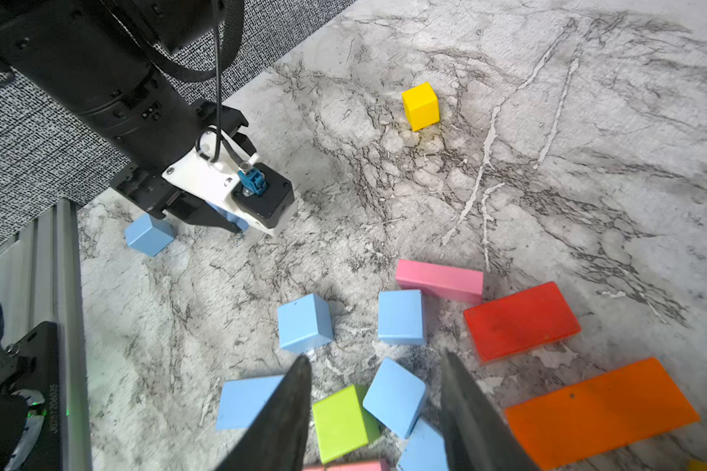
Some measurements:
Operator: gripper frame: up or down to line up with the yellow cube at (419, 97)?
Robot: Up
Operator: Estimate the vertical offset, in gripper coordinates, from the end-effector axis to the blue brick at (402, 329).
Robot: Down 6.7 cm
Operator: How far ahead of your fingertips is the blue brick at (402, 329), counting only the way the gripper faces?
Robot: 7.7 cm
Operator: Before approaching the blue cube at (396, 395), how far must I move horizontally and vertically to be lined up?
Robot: Right 1.2 cm, down 8.6 cm
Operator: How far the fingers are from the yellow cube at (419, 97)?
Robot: 26.9 cm
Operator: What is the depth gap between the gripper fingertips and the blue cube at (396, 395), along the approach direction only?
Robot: 4.7 cm
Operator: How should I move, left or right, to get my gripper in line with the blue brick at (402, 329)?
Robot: Right
